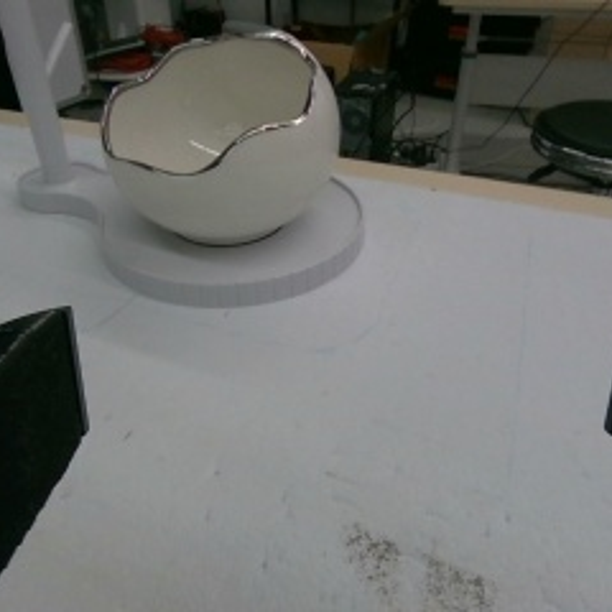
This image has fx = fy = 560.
> In the real world, how wide is the bowl at 220,126? I need it in inches.
4.8 inches
> I'd like the distance from the camera to the bowl at 220,126. I need it in inches.
14.3 inches
